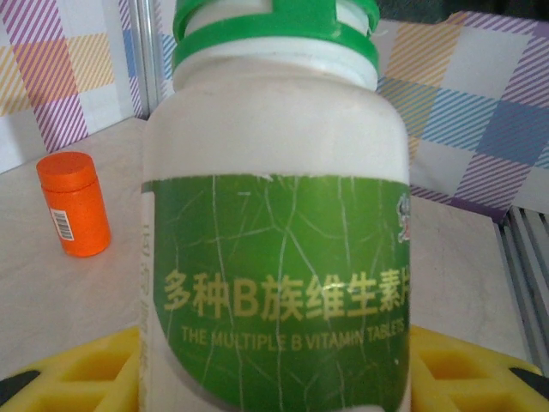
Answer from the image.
quick q: the spot at column 21, row 338 under 200 millimeters from the cam? Yes or no?
No.
Determine whether the spot at column 145, row 59 is positioned farther from the camera than the spot at column 542, row 239. Yes or no?
Yes.
Looking from the camera, how much further away is the spot at column 497, row 136 than the spot at column 132, row 286?
Around 174 millimeters.
Find the depth of the spot at column 39, row 72.
Around 513 millimeters.
Depth to the spot at column 501, row 239, please.
Around 532 millimeters.
